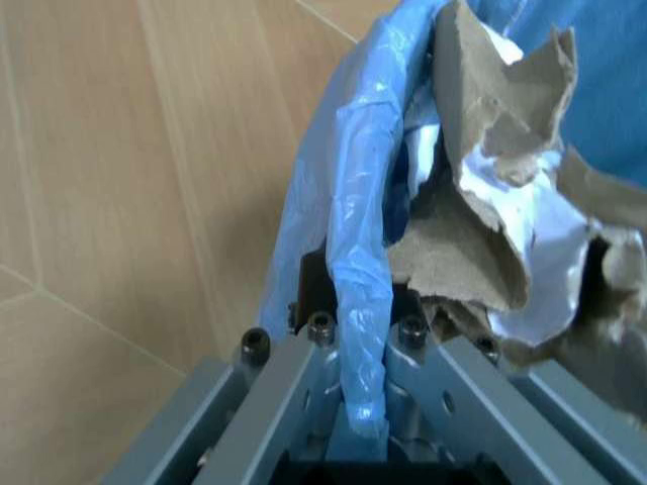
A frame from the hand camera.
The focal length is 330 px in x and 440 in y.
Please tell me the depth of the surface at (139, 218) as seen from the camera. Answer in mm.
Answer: Roughly 368 millimetres.
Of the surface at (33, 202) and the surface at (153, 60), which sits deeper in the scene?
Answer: The surface at (153, 60).
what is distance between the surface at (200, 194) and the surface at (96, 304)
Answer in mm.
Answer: Roughly 139 millimetres.
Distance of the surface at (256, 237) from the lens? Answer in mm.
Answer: Roughly 392 millimetres.
